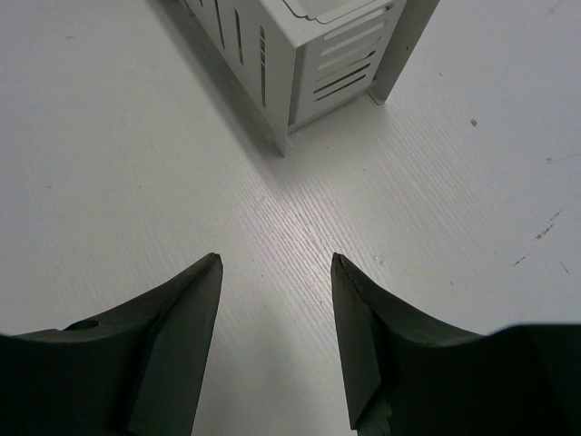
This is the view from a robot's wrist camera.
Prompt: What's the length of the vector from the white organizer box at pixel x=309, y=45 to the spot at pixel x=538, y=274?
Response: 25.5cm

Prompt: Next: the white organizer box at pixel x=309, y=45 or the spot at pixel x=163, y=293, which is closer to the camera?
Response: the spot at pixel x=163, y=293

Prompt: At what distance from the camera does the spot at pixel x=538, y=274 appear?
Response: 28.6cm

Prompt: How far is the spot at pixel x=262, y=211 from where the picture was taken?
Response: 28.8cm

Prompt: Give me the direct distance from the spot at pixel x=54, y=284 to the spot at pixel x=391, y=143.
Response: 29.4cm

Prompt: What's the distance to the spot at pixel x=391, y=172 from the camera position?
Response: 30.2cm

